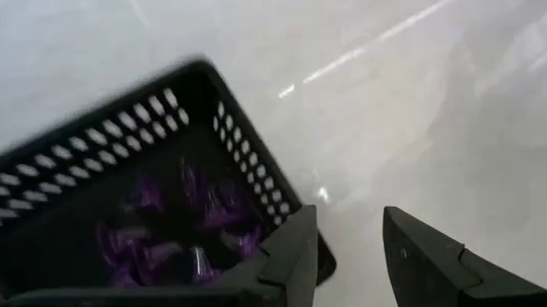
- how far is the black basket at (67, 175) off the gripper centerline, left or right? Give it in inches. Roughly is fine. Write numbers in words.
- five inches to the left
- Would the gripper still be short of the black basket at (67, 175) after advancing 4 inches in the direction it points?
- no
